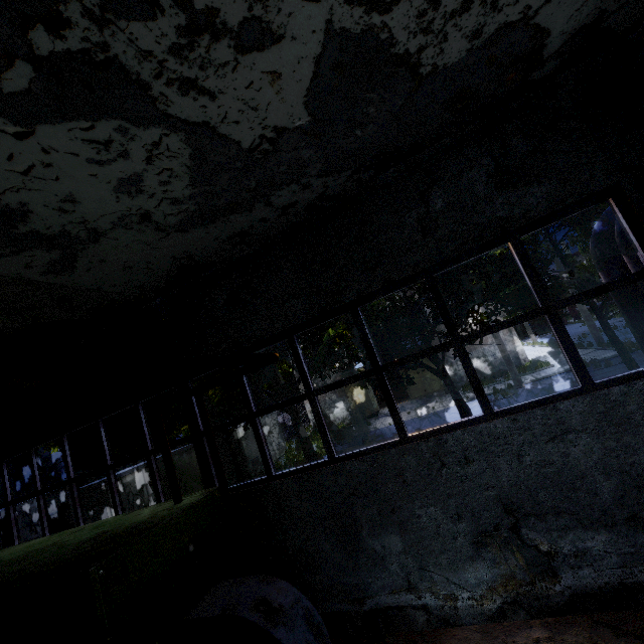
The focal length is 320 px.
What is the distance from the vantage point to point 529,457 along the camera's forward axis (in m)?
4.52

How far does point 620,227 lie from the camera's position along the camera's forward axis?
5164mm

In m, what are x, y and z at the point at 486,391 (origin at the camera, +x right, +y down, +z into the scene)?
(10.78, 4.58, 21.09)

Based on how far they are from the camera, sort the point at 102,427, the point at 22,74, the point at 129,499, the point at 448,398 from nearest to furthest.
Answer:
the point at 22,74 → the point at 102,427 → the point at 129,499 → the point at 448,398

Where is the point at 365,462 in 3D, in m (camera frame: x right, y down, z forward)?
(0.72, 2.31, 5.30)

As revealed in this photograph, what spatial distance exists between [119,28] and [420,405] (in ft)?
84.8

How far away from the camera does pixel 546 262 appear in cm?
935

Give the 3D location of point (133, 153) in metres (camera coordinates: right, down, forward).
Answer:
(-2.03, -1.81, 3.46)

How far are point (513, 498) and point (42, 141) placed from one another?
6942mm

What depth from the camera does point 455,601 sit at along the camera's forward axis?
15.5 feet

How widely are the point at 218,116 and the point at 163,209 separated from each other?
1.65 meters

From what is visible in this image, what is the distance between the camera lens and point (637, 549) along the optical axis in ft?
13.3

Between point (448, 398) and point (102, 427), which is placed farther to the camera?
point (448, 398)

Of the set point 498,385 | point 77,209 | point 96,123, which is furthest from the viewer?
point 498,385

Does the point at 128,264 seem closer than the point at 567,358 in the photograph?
No

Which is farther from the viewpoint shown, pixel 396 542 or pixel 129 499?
pixel 129 499

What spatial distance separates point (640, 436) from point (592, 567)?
71.9 inches

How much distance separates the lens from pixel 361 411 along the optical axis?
87.2 ft

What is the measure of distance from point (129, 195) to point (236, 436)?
19.8 metres

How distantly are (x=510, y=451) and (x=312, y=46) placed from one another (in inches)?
216

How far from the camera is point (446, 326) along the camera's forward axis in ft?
16.5

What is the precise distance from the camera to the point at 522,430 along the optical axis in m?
4.56

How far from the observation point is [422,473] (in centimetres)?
499
